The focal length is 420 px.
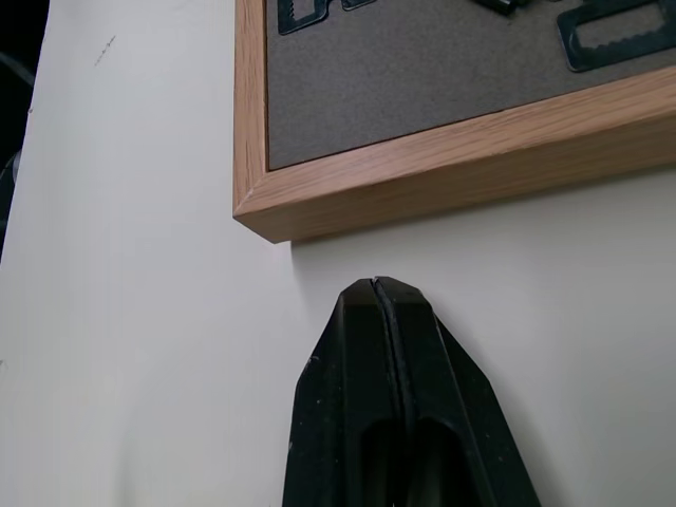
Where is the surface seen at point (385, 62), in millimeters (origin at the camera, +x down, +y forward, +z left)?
(-44, 95, -12)

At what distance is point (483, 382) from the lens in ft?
0.218

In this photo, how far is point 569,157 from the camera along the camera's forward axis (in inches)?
3.09

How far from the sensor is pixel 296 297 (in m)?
0.110

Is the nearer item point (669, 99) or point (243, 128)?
point (669, 99)

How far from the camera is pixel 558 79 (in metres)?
0.079

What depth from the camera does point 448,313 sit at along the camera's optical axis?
0.092 m

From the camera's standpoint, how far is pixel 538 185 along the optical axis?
0.285 ft

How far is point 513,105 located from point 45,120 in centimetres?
19.0

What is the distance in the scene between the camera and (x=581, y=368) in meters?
0.080

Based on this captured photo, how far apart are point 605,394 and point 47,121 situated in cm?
21.9

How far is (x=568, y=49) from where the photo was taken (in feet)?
0.262

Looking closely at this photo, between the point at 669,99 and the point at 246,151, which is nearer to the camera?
the point at 669,99

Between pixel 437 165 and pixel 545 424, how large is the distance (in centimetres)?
5.4

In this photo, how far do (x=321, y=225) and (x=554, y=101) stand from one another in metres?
0.055

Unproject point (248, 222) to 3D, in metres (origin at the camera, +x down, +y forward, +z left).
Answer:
(-0.007, 0.098, 0.020)

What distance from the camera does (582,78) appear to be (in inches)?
3.02

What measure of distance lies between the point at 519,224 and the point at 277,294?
6.2 cm

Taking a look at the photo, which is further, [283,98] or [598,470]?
[283,98]

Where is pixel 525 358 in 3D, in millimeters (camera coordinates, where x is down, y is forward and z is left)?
(21, 83, -39)

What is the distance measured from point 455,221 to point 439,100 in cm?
2.8
